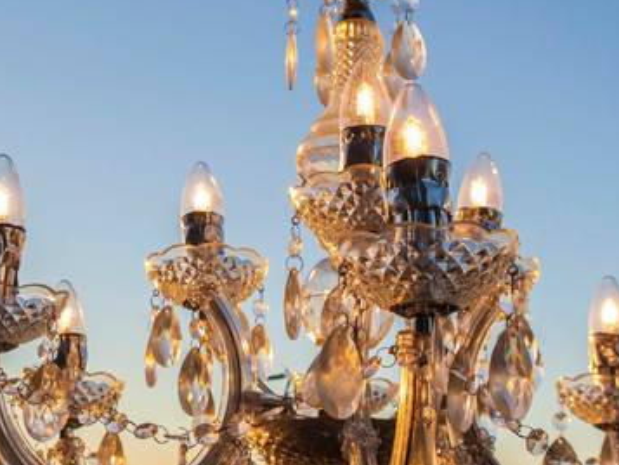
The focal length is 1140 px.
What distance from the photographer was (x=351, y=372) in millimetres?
1079

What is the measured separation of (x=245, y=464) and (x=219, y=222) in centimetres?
35

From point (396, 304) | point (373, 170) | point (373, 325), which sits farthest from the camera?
point (373, 325)

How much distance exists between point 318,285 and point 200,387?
0.86 feet

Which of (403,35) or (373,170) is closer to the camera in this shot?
(373,170)

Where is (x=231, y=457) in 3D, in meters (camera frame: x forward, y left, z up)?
(1.46, 0.10, -0.29)

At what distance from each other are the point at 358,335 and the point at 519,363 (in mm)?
247

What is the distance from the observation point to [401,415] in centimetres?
116

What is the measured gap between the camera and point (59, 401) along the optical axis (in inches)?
59.2

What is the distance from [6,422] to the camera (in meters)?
1.36

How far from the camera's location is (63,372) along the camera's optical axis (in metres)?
1.56

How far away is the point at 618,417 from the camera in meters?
1.71

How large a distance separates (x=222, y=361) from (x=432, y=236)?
1.65 ft

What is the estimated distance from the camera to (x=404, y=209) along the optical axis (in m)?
1.13

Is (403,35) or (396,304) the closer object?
(396,304)

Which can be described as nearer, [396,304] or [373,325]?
[396,304]

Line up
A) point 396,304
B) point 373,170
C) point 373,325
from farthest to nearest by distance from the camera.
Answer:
point 373,325, point 373,170, point 396,304

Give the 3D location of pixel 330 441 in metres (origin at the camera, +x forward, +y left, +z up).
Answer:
(1.43, -0.02, -0.26)

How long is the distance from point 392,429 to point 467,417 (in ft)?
0.82

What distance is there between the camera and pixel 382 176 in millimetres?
1362

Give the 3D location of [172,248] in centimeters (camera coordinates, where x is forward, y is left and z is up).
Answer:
(156, 19, -2)

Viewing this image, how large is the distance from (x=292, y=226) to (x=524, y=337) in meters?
0.38

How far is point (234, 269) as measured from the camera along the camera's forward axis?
1.55m
